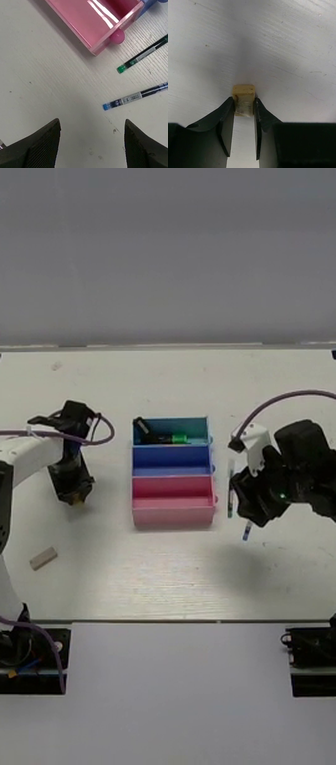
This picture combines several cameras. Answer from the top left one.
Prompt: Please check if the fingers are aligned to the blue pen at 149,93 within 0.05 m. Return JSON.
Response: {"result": false}

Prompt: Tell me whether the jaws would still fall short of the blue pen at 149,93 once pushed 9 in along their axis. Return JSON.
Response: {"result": false}

